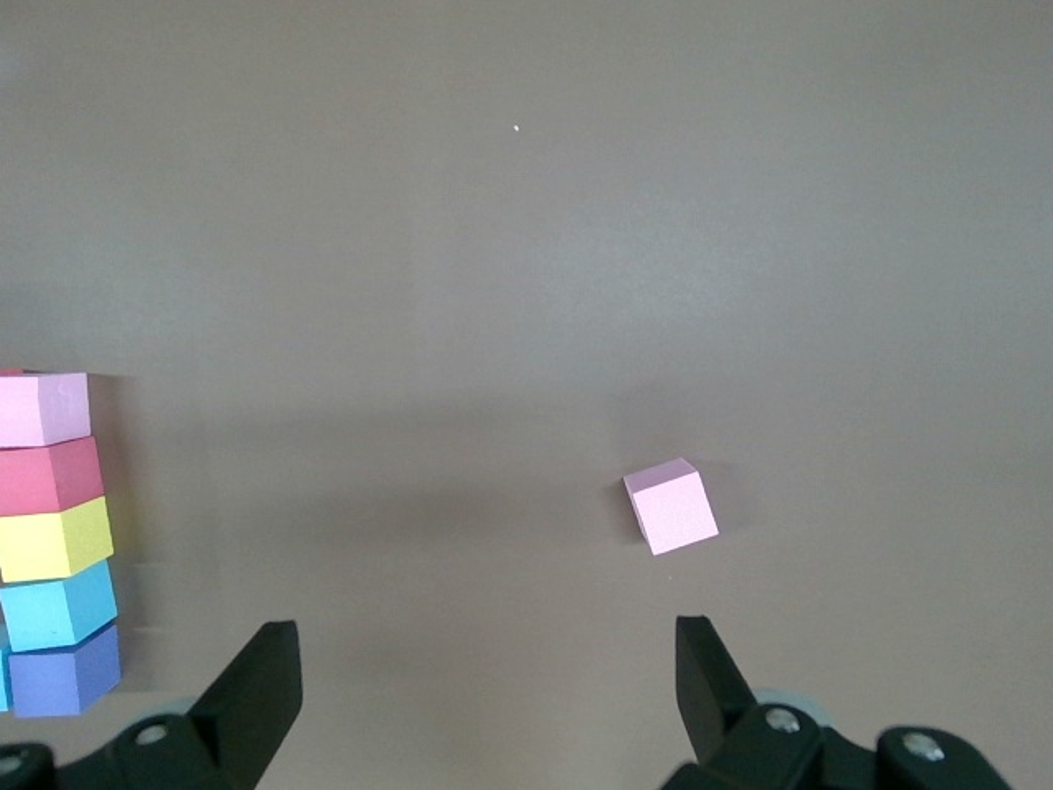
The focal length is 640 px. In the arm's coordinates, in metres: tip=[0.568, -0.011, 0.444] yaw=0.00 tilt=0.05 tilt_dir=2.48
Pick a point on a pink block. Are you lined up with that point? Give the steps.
Pink block: at (667, 492)
Going straight down, the gripper lands at: (532, 419)
Gap right in the image ≈ 0.117 m
Gap up in the image ≈ -0.059 m
Image right, in the arm's axes = (cos(yaw), sin(yaw)) = (cos(0.00), sin(0.00)) = (1.000, 0.000)
Image up, in the arm's axes = (-sin(yaw), cos(yaw)) = (0.000, 1.000)
Move = gap right × image right + gap up × image up = 0.117 × (1.000, 0.000) + (-0.059) × (0.000, 1.000) = (0.117, -0.059) m
New position = tip + move = (0.568, -0.011) + (0.117, -0.059) = (0.685, -0.070) m
Length of the move = √(0.117² + (-0.059)²) = 0.131 m
Lined up (within 0.02 m)? 0.131 ≥ 0.02, so no
